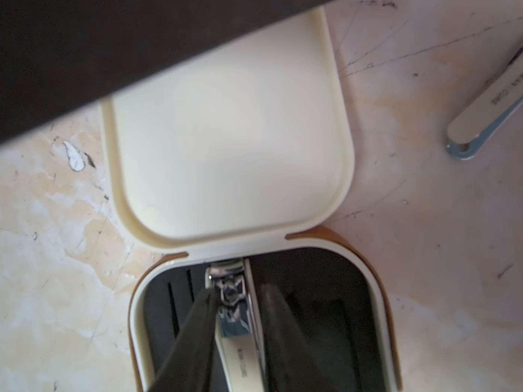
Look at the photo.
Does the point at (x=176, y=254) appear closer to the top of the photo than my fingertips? Yes.
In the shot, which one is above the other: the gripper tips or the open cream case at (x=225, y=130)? In the shot, the open cream case at (x=225, y=130) is above the gripper tips.
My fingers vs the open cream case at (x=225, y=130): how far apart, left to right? Looks like 0.5 cm left.
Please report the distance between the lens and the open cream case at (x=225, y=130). The camera is 11.7 cm from the open cream case at (x=225, y=130).
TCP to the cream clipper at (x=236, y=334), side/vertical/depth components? That's 0.1 cm right, 1.0 cm down and 0.2 cm back.
